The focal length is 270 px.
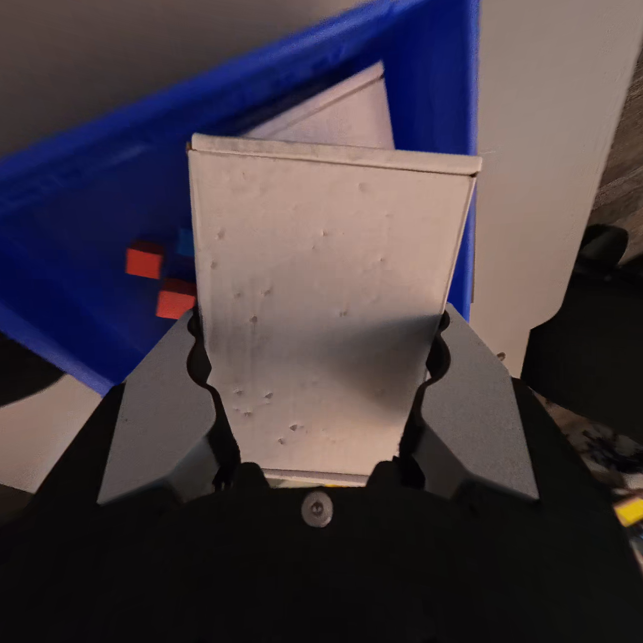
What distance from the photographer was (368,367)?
4.83 inches

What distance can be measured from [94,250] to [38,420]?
0.207 metres

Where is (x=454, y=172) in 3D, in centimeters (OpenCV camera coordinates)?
(4.8, -5.3, 9.6)

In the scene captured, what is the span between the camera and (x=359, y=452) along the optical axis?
0.138 meters

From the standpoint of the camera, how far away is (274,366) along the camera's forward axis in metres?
0.122

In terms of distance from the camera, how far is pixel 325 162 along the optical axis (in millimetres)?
96

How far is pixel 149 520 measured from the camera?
0.052 metres

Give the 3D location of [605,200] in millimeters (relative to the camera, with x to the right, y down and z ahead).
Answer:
(1345, -574, 1275)

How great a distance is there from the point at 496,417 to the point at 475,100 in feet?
0.467

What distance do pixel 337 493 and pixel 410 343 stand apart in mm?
79

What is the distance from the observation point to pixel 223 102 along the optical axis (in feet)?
0.419

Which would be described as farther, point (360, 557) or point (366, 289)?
point (366, 289)

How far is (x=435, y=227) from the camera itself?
102mm

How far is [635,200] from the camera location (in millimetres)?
1330

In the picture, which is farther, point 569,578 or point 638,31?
point 638,31

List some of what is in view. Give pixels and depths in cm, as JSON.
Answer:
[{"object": "white panel", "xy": [543, 174], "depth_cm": 27.7}, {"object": "blue bin", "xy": [87, 208], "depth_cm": 18.5}, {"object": "closed white mailer box", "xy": [330, 278], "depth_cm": 10.9}, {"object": "blue cube", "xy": [184, 241], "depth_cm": 19.6}]

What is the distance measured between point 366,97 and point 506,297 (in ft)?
1.078

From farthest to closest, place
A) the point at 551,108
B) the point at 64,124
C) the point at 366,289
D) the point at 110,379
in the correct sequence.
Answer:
1. the point at 551,108
2. the point at 110,379
3. the point at 64,124
4. the point at 366,289
